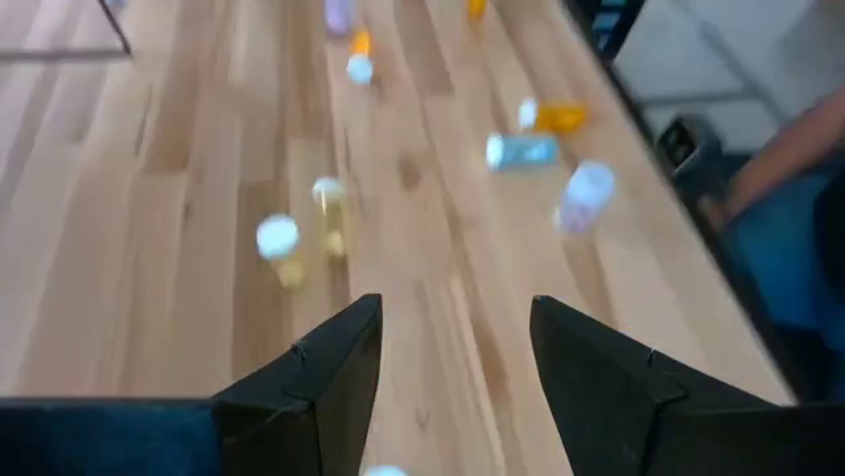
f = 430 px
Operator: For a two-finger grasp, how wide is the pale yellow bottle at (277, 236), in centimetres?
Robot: 2.4 centimetres
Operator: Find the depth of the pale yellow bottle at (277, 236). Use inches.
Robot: 11.0 inches
